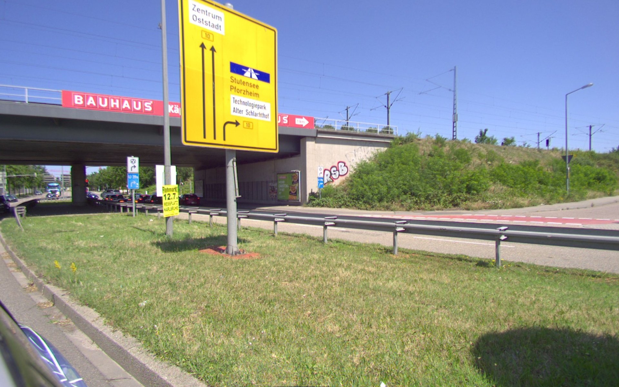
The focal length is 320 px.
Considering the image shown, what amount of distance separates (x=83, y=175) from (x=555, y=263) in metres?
43.5

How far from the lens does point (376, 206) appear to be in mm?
24068

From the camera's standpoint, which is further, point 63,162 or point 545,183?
point 63,162

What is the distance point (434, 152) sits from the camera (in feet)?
95.6

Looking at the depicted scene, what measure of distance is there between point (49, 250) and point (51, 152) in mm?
23370

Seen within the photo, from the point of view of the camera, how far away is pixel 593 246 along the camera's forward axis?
5.03m

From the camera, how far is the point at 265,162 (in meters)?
37.2

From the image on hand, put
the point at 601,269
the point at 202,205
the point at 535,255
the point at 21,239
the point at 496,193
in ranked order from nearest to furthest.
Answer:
the point at 601,269 < the point at 535,255 < the point at 21,239 < the point at 496,193 < the point at 202,205

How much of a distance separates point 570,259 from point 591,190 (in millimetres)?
29048

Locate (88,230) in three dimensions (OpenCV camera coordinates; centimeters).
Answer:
(-886, 151, 1320)

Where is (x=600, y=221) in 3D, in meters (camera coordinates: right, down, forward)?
(14.35, 1.37, 15.63)

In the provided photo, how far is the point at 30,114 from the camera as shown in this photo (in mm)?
18931

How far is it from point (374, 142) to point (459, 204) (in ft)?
36.4

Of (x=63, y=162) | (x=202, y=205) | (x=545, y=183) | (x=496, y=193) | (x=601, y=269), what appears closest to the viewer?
(x=601, y=269)

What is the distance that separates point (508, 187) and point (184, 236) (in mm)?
27297

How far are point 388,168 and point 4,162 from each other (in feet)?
130

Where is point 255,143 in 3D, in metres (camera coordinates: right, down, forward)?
(-1.16, -1.10, 7.52)

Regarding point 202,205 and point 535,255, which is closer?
point 535,255

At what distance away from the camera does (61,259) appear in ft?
21.5

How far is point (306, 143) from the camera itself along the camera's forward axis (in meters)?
28.5

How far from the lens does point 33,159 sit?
31.2 m

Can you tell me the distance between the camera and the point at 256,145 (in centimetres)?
757

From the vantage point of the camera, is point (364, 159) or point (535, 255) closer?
point (535, 255)
